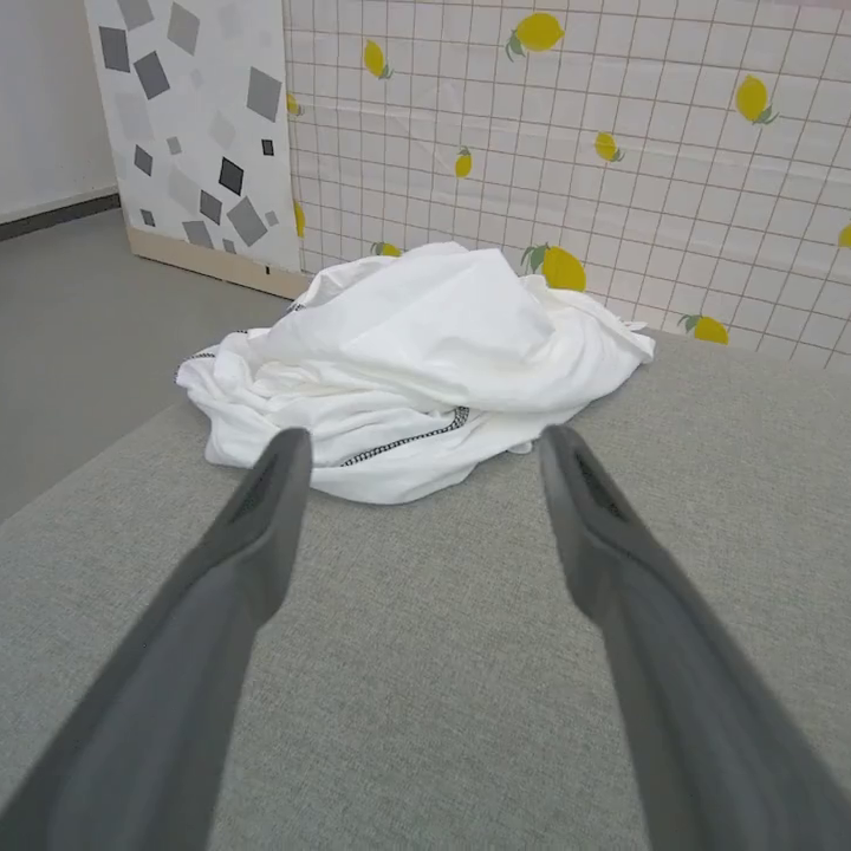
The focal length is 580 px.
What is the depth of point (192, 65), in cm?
113.6
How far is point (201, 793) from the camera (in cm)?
6.3
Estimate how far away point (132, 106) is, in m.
1.260
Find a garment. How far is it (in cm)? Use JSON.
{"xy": [415, 361], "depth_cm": 29.4}
